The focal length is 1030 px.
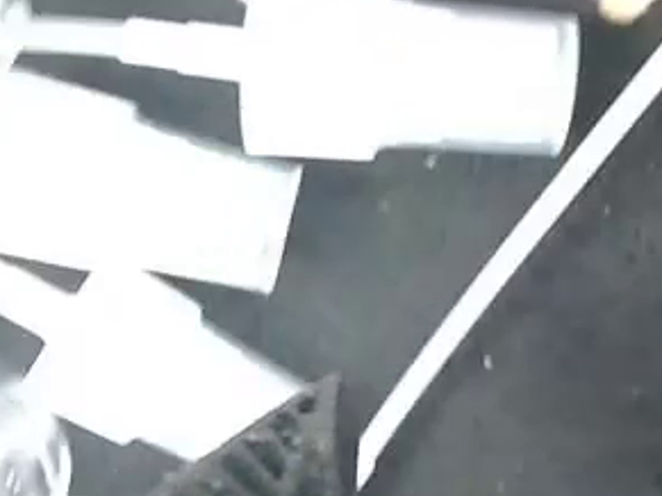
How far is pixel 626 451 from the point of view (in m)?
0.166

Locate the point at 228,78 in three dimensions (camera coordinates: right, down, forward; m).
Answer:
(-0.014, -0.024, 0.149)

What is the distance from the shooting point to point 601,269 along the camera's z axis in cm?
15.5

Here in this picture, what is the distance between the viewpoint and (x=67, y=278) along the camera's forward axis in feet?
0.542

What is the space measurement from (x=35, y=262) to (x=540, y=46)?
0.277 feet

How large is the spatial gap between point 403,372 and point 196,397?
33 millimetres

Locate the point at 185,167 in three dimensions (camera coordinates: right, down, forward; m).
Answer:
(-0.020, -0.011, 0.146)

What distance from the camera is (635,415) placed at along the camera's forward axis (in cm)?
16.3

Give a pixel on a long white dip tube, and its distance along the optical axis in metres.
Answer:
(519,255), 0.156 metres

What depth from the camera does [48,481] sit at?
0.178 m

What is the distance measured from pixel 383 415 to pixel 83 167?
61mm

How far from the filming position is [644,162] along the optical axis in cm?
14.8

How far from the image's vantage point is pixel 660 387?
161 millimetres

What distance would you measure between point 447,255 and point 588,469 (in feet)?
0.149

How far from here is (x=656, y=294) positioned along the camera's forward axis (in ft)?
0.509
